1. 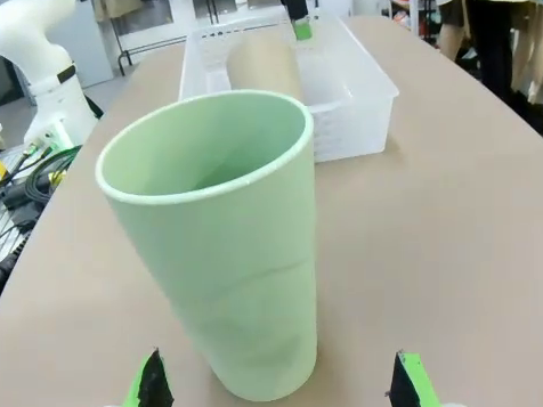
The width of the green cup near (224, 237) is 7 cm.
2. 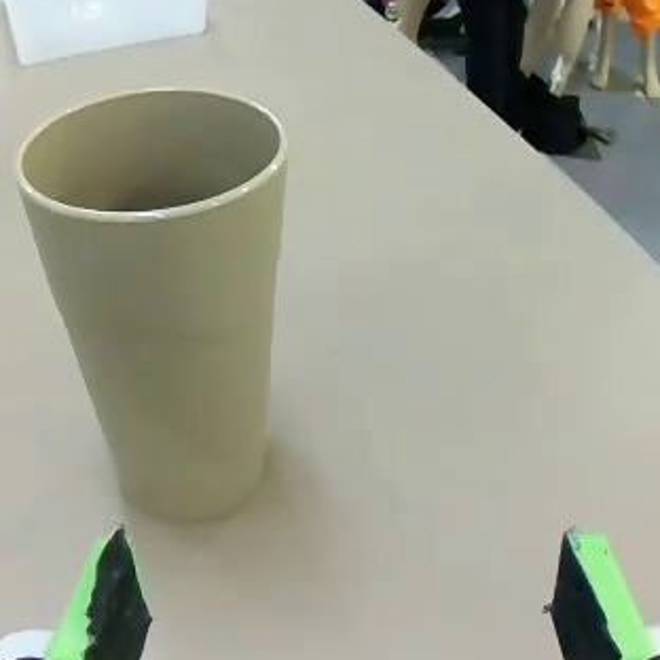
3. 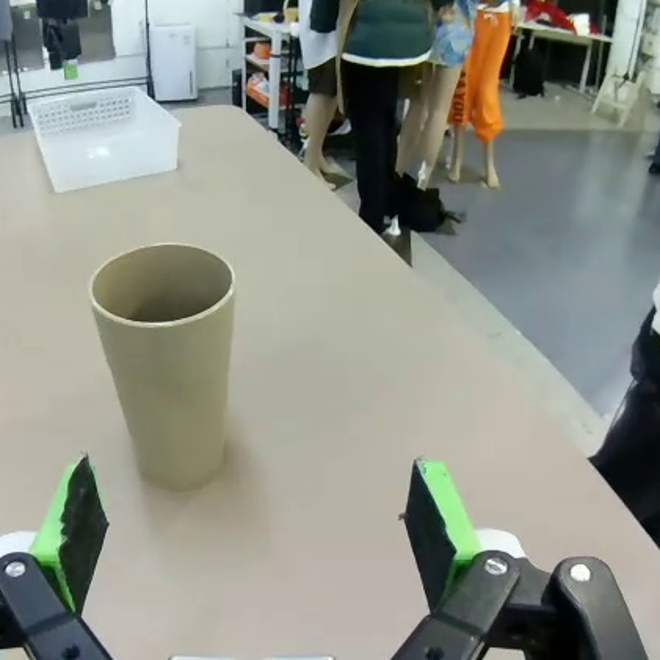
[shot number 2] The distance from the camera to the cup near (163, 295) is 22 cm.
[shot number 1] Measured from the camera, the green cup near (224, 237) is 13 cm away.
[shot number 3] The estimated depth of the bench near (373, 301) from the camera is 58 cm.
